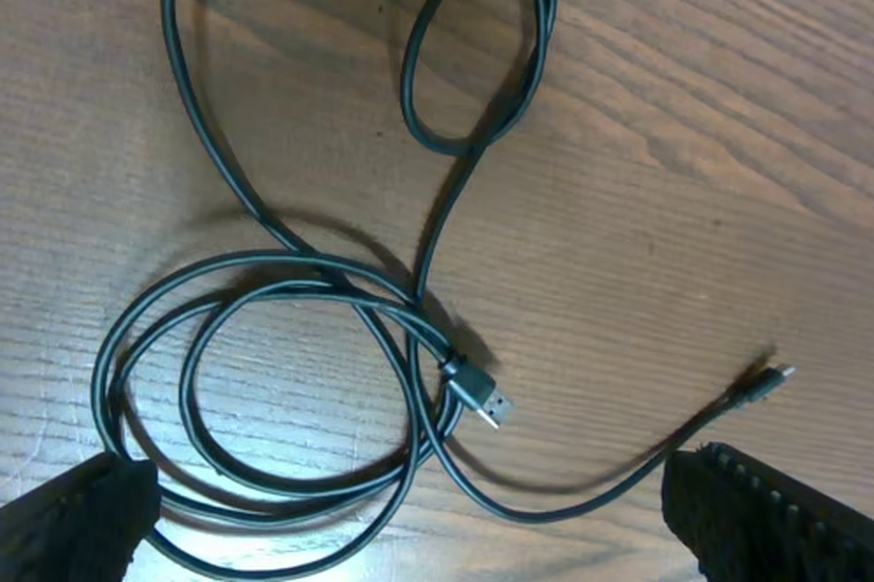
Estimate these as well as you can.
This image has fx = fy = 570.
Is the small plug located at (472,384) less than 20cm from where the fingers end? yes
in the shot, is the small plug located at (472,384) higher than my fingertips yes
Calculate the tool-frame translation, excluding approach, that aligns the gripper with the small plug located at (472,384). 2.6cm right, then 6.8cm down
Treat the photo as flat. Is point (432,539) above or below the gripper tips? below
